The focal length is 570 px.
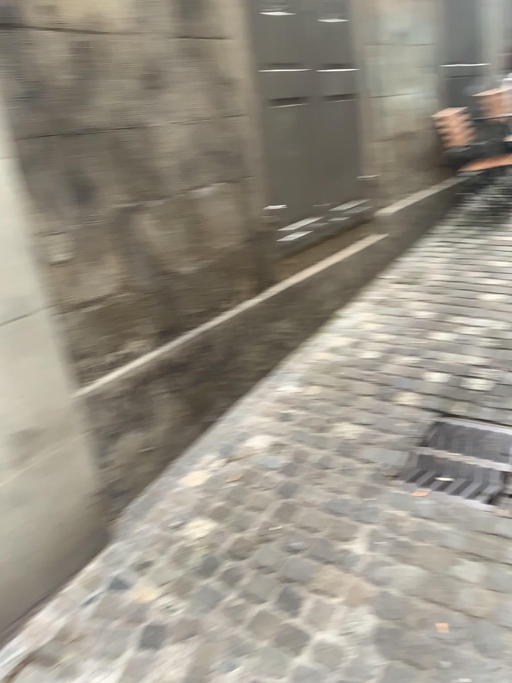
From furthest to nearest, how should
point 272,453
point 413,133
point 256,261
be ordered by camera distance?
point 413,133
point 256,261
point 272,453

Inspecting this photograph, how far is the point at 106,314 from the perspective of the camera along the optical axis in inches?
84.6

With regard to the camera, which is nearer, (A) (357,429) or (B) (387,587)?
(B) (387,587)

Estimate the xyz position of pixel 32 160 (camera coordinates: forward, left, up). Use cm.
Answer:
(185, 72, 57)

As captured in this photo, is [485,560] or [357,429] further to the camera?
[357,429]

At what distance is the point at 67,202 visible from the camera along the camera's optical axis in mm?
1969

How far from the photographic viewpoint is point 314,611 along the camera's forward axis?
1.69 m

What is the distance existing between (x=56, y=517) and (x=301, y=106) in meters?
2.43

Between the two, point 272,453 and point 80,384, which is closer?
point 80,384

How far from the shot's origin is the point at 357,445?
2383 mm

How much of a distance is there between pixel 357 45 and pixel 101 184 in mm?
2325

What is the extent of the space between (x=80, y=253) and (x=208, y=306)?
0.75 m

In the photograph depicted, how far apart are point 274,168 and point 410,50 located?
7.22ft

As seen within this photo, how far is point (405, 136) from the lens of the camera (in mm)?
4379

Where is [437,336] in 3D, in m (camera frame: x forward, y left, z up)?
(3.10, -1.00, -0.01)

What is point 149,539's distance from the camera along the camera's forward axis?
83.0 inches

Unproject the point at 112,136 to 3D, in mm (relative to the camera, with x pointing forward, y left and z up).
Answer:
(2115, 532, 738)

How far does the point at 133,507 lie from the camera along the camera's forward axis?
7.42ft

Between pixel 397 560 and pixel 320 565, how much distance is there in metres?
0.25

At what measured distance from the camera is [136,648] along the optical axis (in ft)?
5.50

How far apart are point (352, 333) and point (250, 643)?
1.96 m

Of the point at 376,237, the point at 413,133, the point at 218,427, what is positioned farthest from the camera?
the point at 413,133

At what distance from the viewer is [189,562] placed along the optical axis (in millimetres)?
1961
